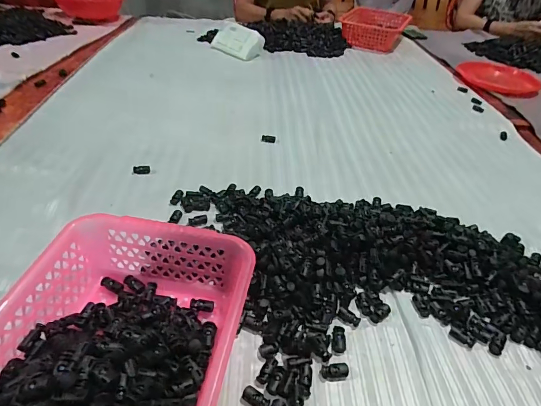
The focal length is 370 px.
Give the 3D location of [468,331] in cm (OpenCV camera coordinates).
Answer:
(22.5, 14.6, 42.0)

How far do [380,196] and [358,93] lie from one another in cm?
44.3

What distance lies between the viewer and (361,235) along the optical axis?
0.49 m

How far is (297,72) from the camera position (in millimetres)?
1036

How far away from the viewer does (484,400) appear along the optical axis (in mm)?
366

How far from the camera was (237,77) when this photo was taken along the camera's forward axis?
1.00m

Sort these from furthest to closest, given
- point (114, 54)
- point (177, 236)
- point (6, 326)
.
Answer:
1. point (114, 54)
2. point (177, 236)
3. point (6, 326)

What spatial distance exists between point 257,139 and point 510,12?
146.2cm

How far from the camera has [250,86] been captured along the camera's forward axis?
3.091ft

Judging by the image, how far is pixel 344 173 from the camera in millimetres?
659

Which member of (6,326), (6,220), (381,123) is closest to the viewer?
(6,326)

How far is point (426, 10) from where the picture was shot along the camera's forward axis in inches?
90.63

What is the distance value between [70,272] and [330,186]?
0.40 metres

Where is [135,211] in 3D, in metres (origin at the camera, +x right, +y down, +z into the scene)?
(-0.206, 0.012, 0.563)

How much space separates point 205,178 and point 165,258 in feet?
0.71

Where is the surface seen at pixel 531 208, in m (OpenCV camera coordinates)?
(0.442, 0.010, 0.627)

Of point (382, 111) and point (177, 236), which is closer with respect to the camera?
point (177, 236)

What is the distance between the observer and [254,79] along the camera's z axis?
987 mm

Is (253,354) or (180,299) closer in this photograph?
(253,354)

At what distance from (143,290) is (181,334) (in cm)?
9.6

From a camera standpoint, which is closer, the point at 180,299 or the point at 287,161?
the point at 180,299

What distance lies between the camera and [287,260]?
0.46 meters

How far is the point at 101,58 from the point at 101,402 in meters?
1.03
